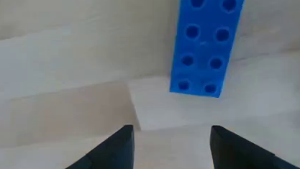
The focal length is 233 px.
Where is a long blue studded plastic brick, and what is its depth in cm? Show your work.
Pixel: (208, 39)
Opposite edges: (177, 35), (234, 42)
Size in pixels = sqrt((234 - 177)^2 + (42 - 35)^2) = 57 px
True size: about 3.1 cm
Distance from the camera = focal length * true size / size in pixels = 233 * 3.1 / 57 = 12.7 cm
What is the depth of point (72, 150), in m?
0.219
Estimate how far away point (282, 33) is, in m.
0.145
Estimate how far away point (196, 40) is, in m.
0.125
